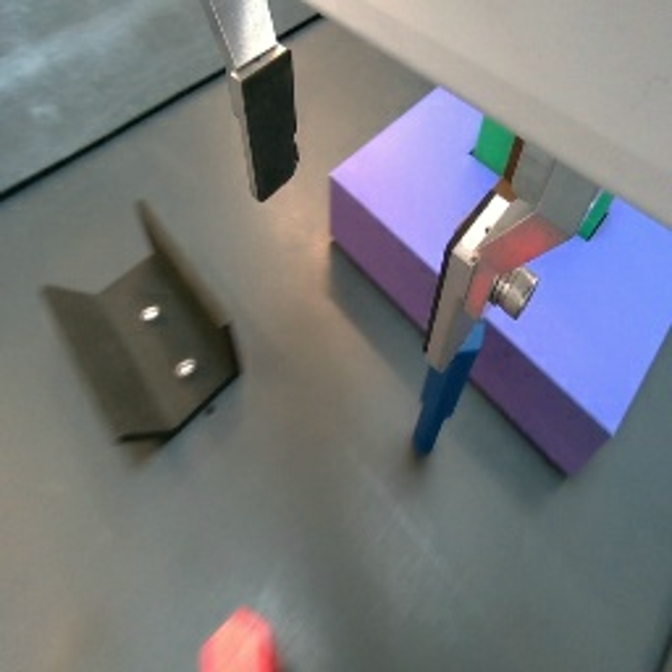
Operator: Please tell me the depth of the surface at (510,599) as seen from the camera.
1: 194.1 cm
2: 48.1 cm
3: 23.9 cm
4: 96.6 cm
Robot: 3: 23.9 cm
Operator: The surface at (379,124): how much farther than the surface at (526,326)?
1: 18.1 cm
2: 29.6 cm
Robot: 1: 18.1 cm
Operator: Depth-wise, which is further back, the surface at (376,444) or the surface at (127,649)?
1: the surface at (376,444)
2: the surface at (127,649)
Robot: 1: the surface at (376,444)
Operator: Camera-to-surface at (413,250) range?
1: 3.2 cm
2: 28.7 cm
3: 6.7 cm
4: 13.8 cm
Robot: 2: 28.7 cm
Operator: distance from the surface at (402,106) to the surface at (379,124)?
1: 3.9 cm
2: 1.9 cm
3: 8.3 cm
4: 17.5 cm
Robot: 1: 3.9 cm
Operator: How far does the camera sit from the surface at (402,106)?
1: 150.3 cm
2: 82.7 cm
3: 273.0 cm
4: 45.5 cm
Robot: 4: 45.5 cm
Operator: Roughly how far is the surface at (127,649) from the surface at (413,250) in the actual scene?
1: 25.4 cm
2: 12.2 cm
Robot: 1: 25.4 cm
